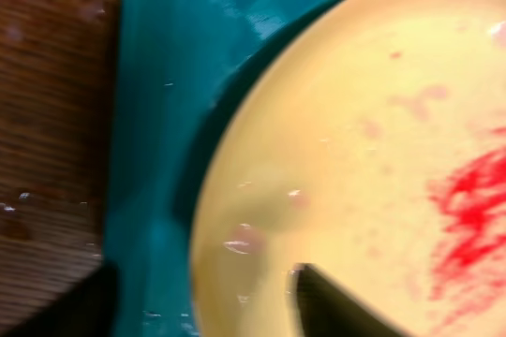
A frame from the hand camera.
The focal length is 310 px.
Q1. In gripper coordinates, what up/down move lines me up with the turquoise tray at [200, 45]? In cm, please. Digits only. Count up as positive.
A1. +6.5

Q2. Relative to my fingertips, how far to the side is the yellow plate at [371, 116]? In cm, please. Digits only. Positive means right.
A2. +6.0

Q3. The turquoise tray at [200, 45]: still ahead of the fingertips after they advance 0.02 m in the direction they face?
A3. Yes

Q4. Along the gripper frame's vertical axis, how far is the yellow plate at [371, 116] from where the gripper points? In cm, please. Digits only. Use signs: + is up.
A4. +4.1

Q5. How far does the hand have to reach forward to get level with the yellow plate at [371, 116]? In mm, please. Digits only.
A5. 36

